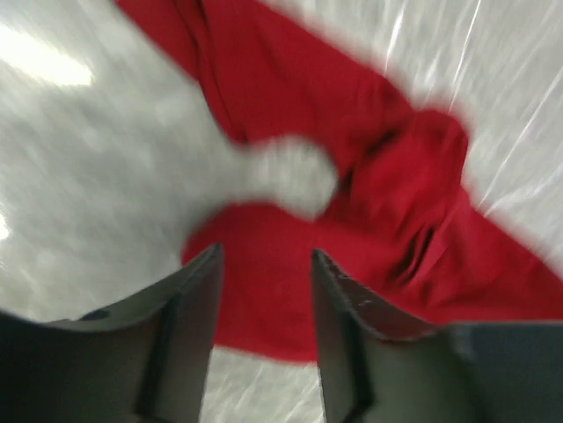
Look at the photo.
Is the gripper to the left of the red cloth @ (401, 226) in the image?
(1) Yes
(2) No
(1) Yes
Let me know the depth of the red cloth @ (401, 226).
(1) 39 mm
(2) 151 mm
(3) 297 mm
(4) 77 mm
(3) 297 mm
